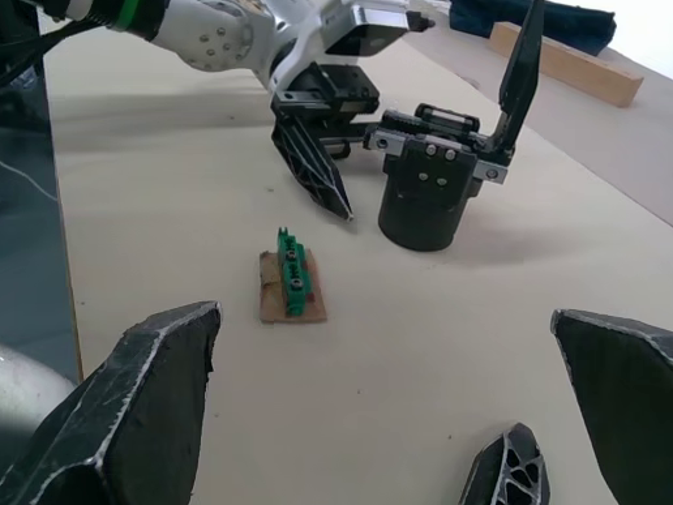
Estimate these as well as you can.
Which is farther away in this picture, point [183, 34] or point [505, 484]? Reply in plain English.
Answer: Point [183, 34].
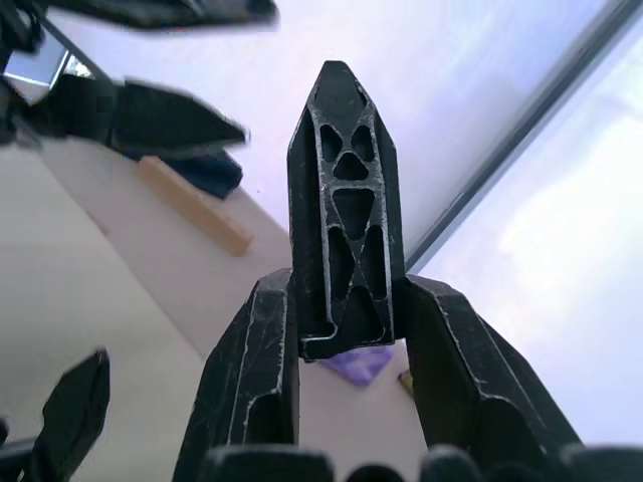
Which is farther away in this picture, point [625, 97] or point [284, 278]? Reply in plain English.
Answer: Point [625, 97].
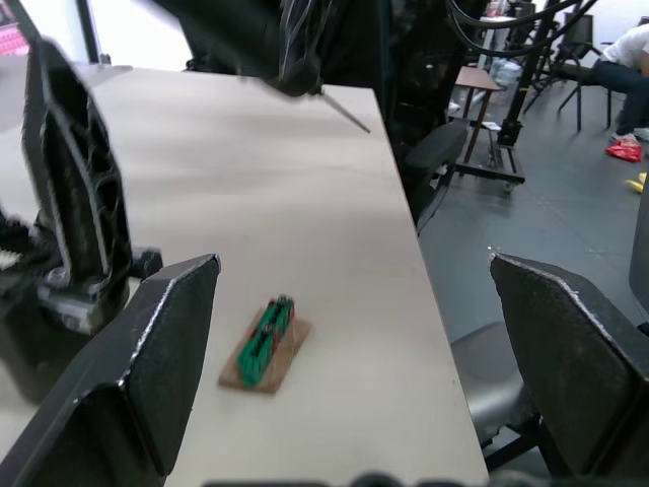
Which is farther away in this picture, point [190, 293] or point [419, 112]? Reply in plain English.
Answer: Point [419, 112].
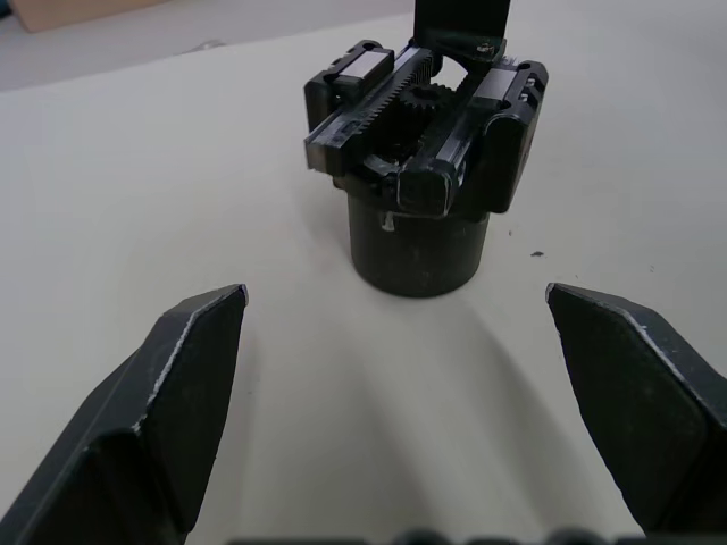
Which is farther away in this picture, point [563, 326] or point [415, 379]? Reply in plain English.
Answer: Point [415, 379].
